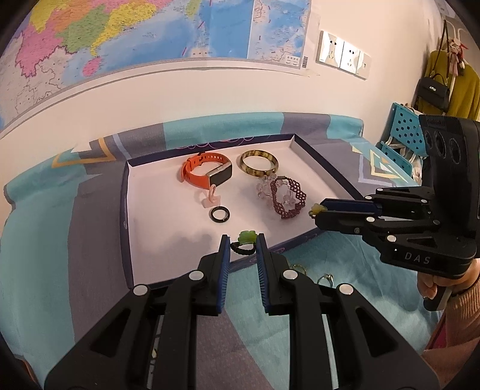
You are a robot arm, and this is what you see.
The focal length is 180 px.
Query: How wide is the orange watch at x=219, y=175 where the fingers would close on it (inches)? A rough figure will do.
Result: 3
